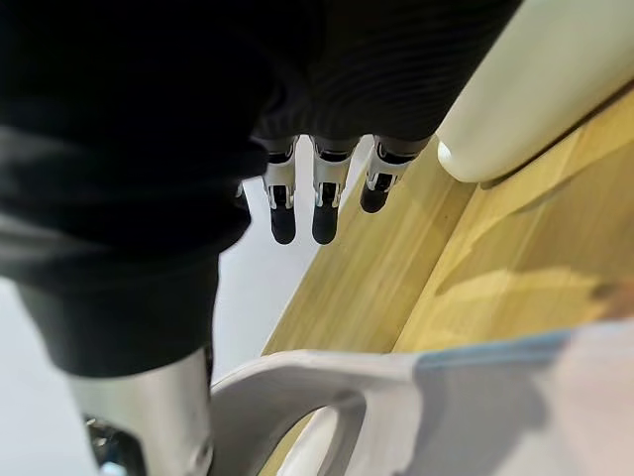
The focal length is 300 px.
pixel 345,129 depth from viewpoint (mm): 72
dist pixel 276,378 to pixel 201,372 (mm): 45
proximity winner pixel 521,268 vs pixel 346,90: pixel 346,90
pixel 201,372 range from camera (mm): 58
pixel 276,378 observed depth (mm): 98
